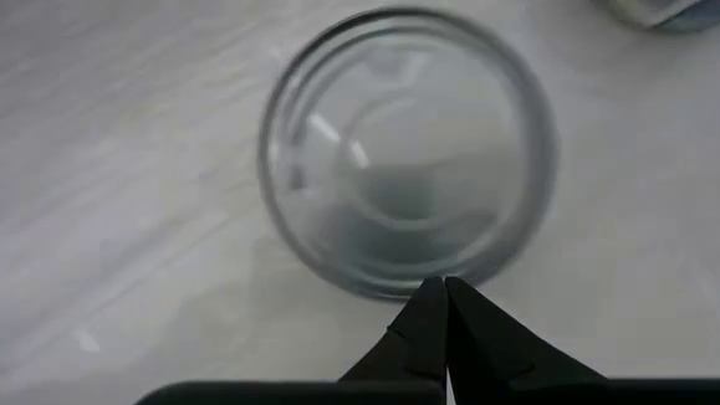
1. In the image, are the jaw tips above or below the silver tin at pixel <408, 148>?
Below.
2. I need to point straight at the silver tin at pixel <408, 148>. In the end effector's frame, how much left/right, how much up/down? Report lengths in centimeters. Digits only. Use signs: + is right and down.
[-0.8, -3.2]
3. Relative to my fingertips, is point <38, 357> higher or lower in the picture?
Lower.
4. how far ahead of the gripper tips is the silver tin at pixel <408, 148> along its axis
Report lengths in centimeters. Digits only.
5.2
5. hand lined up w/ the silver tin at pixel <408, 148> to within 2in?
Yes.
